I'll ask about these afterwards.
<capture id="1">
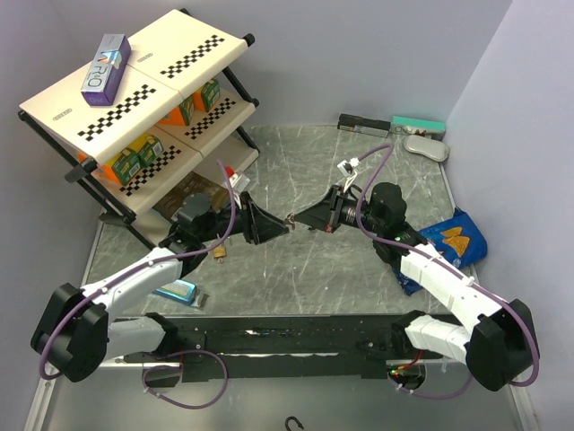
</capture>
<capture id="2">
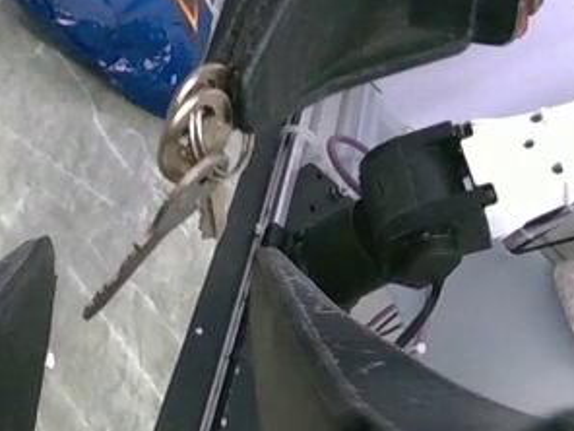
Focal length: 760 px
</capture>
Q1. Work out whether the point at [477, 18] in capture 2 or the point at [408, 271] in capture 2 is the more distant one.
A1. The more distant is the point at [408, 271] in capture 2.

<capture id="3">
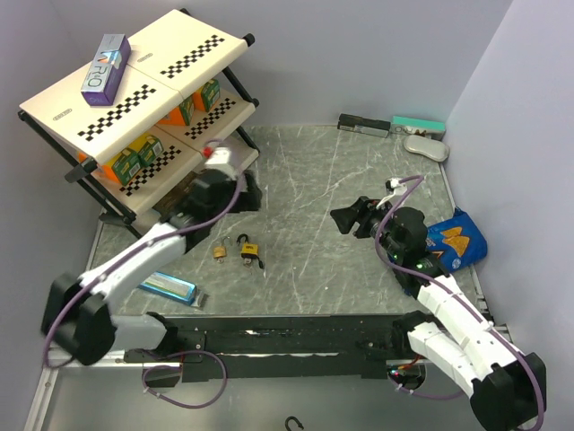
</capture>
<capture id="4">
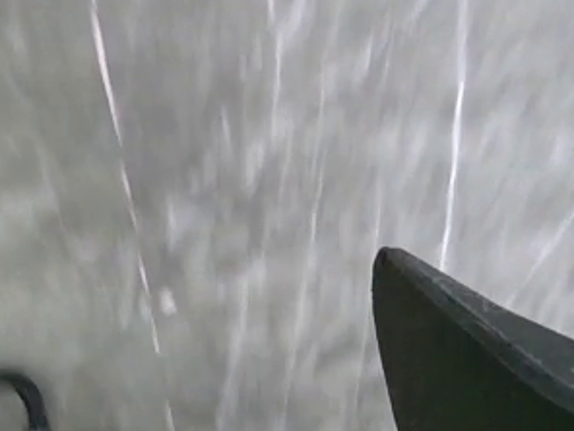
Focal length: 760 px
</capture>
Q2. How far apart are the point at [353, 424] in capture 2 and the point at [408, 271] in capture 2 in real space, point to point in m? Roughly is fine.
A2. 0.43 meters

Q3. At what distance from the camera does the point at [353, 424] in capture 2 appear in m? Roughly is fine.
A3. 0.07 meters, roughly.

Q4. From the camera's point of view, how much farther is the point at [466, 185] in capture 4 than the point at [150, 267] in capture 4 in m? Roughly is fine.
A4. Just about 0.08 meters.

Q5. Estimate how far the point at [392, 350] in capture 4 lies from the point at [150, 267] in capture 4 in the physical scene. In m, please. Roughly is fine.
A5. About 0.21 meters apart.

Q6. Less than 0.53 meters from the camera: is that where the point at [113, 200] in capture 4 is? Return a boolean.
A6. True

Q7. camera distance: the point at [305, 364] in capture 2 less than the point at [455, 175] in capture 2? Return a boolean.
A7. True

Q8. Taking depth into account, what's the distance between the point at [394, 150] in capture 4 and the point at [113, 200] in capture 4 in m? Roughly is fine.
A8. Best guess: 0.15 meters.

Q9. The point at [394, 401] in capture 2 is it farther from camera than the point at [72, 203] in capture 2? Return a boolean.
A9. False

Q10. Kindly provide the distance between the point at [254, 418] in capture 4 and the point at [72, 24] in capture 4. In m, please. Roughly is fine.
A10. approx 0.20 meters

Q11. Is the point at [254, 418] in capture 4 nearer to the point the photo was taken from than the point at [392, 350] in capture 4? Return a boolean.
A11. False

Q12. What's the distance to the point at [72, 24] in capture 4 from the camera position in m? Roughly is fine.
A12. Estimated at 0.34 meters.

